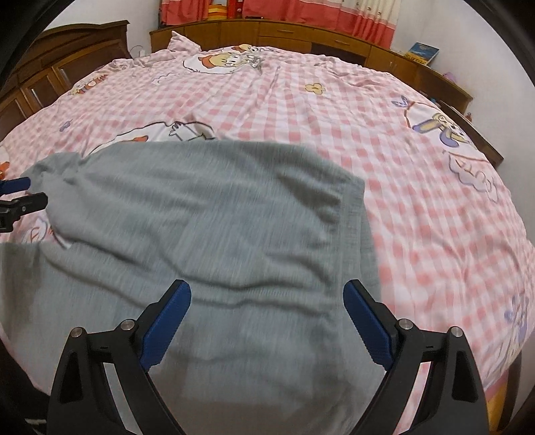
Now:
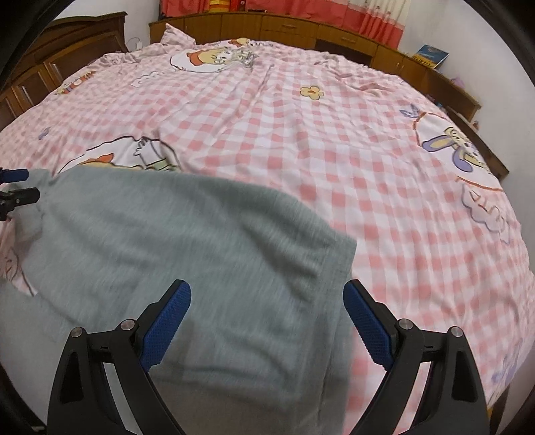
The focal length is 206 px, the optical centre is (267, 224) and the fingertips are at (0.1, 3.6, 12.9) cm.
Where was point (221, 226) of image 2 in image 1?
[259, 177]
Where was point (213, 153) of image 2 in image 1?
[243, 130]
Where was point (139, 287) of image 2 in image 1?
[188, 226]
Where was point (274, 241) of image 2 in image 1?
[304, 182]
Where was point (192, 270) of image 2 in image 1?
[237, 209]
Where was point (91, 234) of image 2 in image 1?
[139, 188]
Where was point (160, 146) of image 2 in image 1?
[195, 126]
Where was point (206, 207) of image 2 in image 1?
[246, 165]
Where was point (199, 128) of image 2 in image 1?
[227, 114]
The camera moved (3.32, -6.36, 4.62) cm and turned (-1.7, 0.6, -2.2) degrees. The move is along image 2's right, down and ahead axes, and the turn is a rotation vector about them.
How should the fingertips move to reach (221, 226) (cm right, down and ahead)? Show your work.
Same point in image 1: (259, 177)
Lens distortion: small
Without the rotation = (259, 177) rotated by (1.7, -0.6, 2.2) degrees = (259, 170)
Disparity in y = 170 - 226 = -56 px
Pixels from centre = 170 - 224 = -54 px
Depth = (focal length * move down - pixels from centre * move ahead) / disparity = (206 * (-6.36) - (-54) * 4.62) / (-56) = (-1310.16 - (-249.48)) / (-56) = -1060.68 / (-56) = 18.9 cm
Right of the camera = (x - centre x) * depth / focal length = (221 - 267) * 18.9 / 206 = -4.2 cm
Down from the camera = (y - centre y) * depth / focal length = (226 - 224) * 18.9 / 206 = 0.2 cm
Offset = (right, down, depth) - fingertips = (-4.2, 0.2, 18.9) - (0.1, 3.6, 12.9) = (-4.3, -3.4, 6.0) cm
Is that point where the fingertips would close? no
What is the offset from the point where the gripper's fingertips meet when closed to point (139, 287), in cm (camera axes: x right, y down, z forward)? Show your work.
Same point in image 1: (188, 226)
Lens distortion: too large to triangulate
Depth by eye: about 14.8 cm
Right of the camera: about -11.1 cm
Down from the camera: about 5.5 cm
Offset = (right, down, depth) - fingertips = (-11.1, 5.5, 14.8) - (0.1, 3.6, 12.9) = (-11.2, 1.9, 1.9) cm
Is that point where the fingertips would close? no
